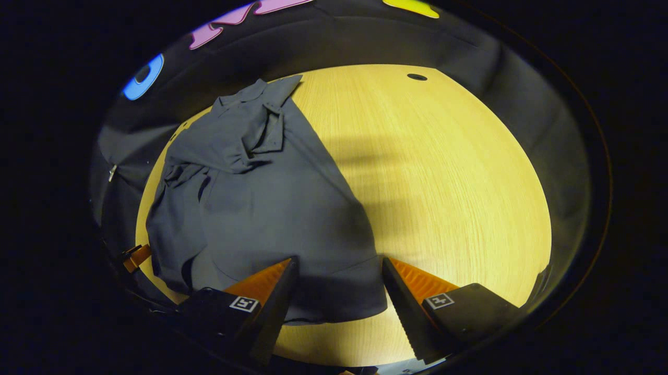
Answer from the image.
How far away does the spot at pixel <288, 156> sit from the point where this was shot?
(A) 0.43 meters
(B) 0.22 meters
B
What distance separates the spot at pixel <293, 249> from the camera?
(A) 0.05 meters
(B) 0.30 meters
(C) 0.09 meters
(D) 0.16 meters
D
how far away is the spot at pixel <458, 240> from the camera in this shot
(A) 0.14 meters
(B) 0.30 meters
A
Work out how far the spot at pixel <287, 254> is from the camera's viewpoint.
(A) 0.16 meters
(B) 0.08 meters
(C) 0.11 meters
A
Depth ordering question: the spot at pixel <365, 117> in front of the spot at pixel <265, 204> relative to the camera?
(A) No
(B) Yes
A
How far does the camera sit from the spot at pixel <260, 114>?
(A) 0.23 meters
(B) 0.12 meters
A
